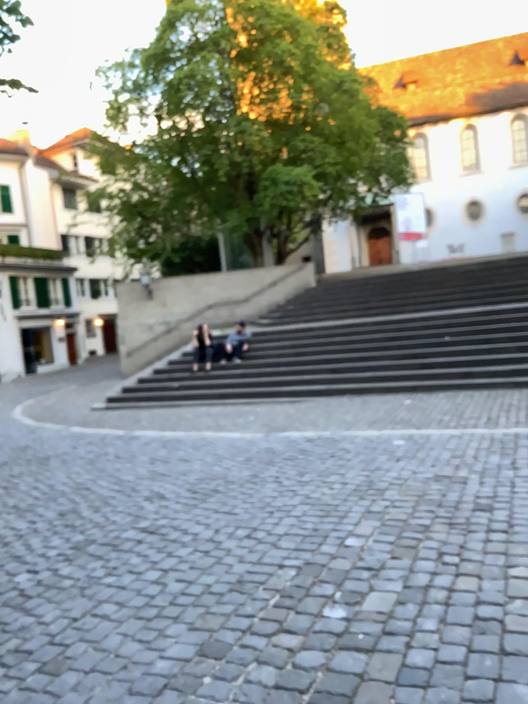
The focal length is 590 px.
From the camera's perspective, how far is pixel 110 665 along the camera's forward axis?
258cm

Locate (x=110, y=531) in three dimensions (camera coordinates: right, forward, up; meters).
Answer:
(-1.13, 4.40, -1.38)

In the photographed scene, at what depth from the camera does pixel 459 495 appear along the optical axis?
4.38 meters

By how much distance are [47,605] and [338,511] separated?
204 cm

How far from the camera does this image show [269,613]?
2887mm

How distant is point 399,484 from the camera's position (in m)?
4.82

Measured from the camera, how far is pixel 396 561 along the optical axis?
3326mm

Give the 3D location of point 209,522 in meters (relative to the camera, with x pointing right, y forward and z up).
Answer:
(-0.39, 4.35, -1.31)

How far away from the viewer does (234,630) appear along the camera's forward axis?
2.76m

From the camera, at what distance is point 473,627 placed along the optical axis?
8.43 feet

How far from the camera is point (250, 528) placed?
13.6ft

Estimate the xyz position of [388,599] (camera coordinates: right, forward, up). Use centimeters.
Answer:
(61, 289, -124)

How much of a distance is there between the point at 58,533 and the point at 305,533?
192 centimetres

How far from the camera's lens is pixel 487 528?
3686mm
